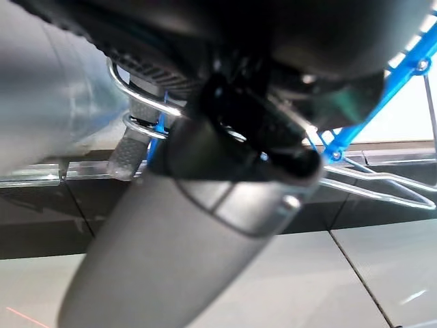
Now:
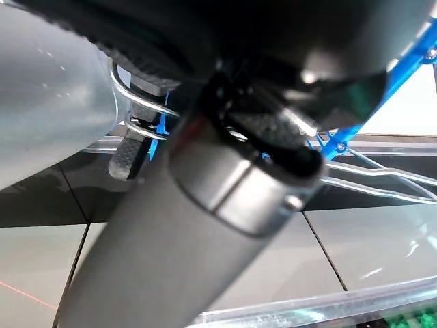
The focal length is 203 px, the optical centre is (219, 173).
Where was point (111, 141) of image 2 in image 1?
hidden
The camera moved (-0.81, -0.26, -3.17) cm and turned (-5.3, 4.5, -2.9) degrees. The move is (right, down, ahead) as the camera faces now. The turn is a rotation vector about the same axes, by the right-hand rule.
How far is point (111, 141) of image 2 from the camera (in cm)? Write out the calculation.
In image 1: hidden, so can't triangulate
Estimated depth ≈ 50.8 cm
